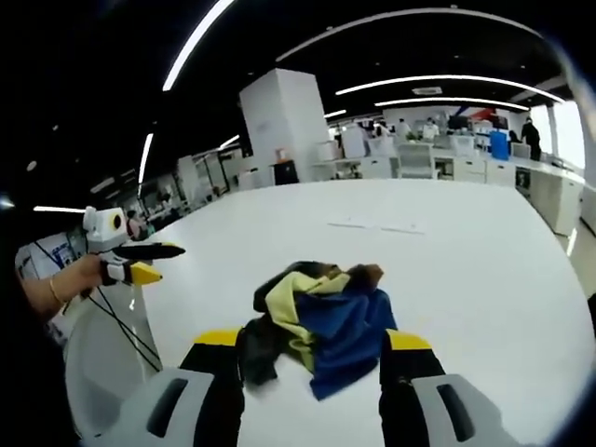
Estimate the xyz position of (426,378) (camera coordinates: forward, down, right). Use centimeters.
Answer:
(4.5, 4.7, 3.9)

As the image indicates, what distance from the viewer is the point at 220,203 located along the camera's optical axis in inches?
64.02

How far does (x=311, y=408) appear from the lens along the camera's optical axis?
16.2 centimetres

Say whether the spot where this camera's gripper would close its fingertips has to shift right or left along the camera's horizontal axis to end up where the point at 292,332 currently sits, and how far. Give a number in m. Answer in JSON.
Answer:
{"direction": "left", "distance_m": 0.033}

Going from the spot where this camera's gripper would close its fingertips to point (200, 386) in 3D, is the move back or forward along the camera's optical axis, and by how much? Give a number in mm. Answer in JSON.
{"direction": "back", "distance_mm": 79}

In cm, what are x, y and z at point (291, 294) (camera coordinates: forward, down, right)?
(25.1, 7.2, -2.3)

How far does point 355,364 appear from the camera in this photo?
0.198 metres

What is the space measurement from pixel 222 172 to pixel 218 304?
606.5 cm

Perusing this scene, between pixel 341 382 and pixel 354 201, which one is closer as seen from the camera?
pixel 341 382

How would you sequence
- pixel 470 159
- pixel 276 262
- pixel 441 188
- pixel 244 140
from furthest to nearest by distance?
pixel 244 140
pixel 470 159
pixel 441 188
pixel 276 262

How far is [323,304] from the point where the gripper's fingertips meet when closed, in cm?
11.6

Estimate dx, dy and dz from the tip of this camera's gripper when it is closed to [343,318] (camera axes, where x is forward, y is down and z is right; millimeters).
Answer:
(94, 39, 29)

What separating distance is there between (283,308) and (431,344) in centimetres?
20.4

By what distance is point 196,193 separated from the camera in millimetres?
4945

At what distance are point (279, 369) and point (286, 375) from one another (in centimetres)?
1.5

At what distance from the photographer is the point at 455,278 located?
0.276m

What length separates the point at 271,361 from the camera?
0.751ft

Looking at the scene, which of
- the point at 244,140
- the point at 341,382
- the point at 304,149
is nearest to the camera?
the point at 341,382

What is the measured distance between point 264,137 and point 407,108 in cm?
515.3

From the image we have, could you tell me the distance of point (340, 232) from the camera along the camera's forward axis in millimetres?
547

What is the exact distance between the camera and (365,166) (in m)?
2.303

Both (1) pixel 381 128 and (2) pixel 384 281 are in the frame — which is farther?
(1) pixel 381 128

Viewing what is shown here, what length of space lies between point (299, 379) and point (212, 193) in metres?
6.052

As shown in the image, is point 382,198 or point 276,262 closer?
point 276,262

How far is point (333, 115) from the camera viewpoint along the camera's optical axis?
18.168 feet

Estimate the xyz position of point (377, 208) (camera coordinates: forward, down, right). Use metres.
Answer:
(0.648, -0.109, 0.235)

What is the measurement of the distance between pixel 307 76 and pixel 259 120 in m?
1.239
